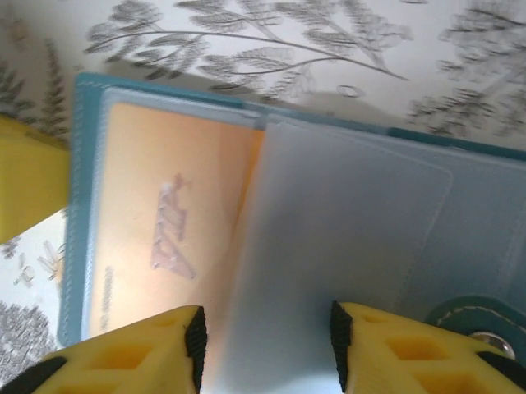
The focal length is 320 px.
**Question:** If this shot were displayed unmirrored, unlike a selfie preview, is the orange-tan card at x=164, y=238 on the left or right of the translucent grey-blue leaf at x=353, y=238?
**Answer:** left

**Question:** Turn this picture through a full turn: is the translucent grey-blue leaf at x=353, y=238 then on the right or left of it?
**Answer:** right

**Question:** Moving sideways at a steady speed, the orange-tan card at x=164, y=238 would exit the picture slowest by heading which way, left or right?
**Answer:** right

